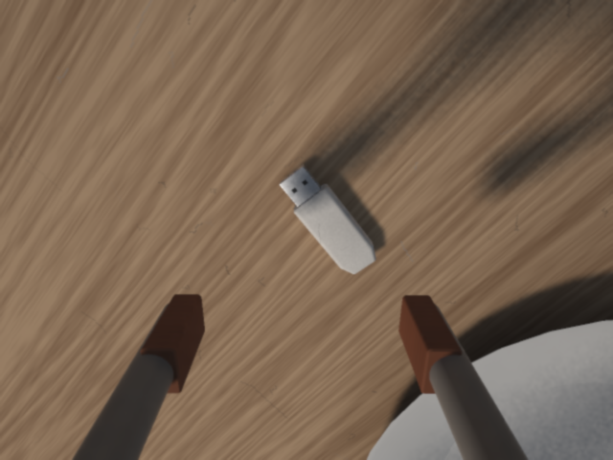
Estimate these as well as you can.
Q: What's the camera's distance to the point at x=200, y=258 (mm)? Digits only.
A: 172
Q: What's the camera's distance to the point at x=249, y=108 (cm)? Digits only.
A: 15
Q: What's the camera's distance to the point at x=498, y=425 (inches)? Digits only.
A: 3
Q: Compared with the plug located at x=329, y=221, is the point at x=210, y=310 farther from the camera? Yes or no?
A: Yes
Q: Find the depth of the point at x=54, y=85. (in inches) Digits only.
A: 6
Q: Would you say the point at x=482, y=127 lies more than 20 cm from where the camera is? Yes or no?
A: No
